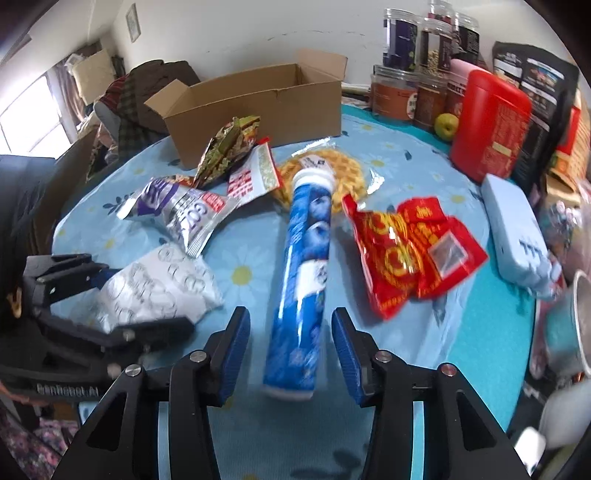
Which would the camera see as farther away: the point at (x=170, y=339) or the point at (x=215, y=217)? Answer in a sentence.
Depth comparison of the point at (x=170, y=339) and the point at (x=215, y=217): the farther is the point at (x=215, y=217).
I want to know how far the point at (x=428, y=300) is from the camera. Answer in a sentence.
Relative to the camera, the point at (x=428, y=300) sits at a depth of 5.1 inches.
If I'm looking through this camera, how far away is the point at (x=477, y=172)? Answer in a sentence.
The image puts the point at (x=477, y=172) at a depth of 8.2 inches.
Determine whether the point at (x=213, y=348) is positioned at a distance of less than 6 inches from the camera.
yes
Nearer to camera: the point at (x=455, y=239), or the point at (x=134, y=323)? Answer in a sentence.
Of the point at (x=455, y=239) and the point at (x=134, y=323), the camera is closer to the point at (x=134, y=323).
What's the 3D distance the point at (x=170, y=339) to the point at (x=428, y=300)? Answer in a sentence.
The point at (x=428, y=300) lies at a distance from the point at (x=170, y=339) of about 6.7 inches.
